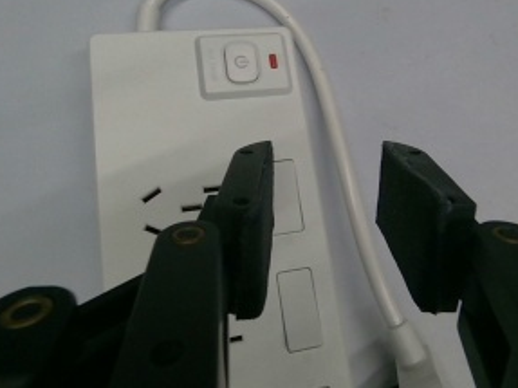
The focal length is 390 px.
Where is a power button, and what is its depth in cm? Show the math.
Pixel: (242, 67)
Endpoints: (226, 62), (257, 62)
Size in the image = 257 − 226 = 31 px
Real size ≈ 1.3 cm
Distance = focal length × real size ÷ size in the image = 390 × 1.3 ÷ 31 = 16.4 cm
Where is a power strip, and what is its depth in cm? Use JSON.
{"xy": [197, 94], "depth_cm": 16.2}
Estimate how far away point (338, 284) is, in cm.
17.7
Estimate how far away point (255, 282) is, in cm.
8.1
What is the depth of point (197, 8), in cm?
19.7
